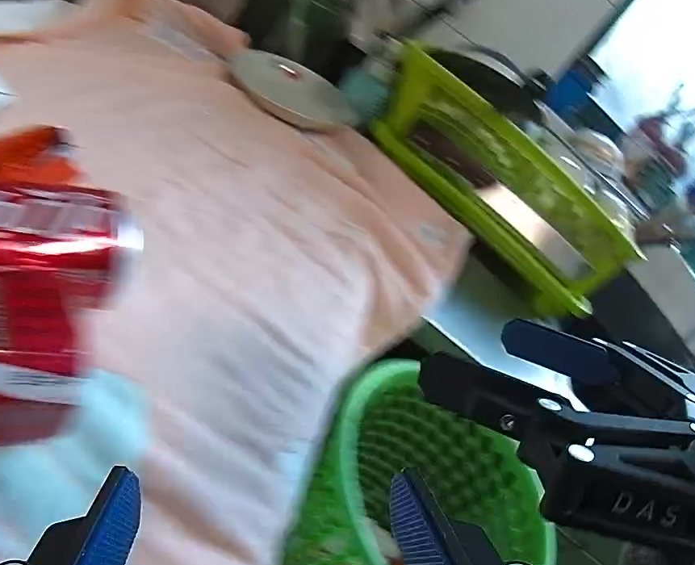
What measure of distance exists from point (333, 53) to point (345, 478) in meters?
0.67

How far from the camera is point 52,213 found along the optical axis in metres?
0.20

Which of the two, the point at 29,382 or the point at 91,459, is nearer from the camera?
the point at 29,382

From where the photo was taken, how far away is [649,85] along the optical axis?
82.9 centimetres

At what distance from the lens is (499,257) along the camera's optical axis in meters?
0.74

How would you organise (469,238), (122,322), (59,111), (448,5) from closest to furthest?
(122,322), (59,111), (469,238), (448,5)

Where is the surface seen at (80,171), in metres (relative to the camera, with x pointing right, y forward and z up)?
(-0.190, 0.319, 0.087)

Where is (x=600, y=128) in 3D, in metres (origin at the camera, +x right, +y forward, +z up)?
(0.520, 0.888, 0.322)

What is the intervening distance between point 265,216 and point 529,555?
16.07 inches

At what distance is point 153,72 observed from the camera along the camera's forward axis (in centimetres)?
50.0

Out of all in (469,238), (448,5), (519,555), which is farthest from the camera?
(448,5)

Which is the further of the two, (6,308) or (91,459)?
(91,459)

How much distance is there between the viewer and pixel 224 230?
0.37 meters

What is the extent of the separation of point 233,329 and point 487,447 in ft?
1.09

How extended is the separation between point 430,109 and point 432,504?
57.1 centimetres

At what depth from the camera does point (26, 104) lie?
0.34 meters

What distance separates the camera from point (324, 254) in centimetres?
42.3

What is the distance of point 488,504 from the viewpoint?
48.9cm

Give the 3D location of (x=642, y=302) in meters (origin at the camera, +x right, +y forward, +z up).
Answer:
(0.636, 0.934, -0.020)

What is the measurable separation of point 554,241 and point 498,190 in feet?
0.34

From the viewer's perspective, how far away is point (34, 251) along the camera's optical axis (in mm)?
185

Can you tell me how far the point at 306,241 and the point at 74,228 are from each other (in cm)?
23.8

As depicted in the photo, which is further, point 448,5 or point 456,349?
point 448,5
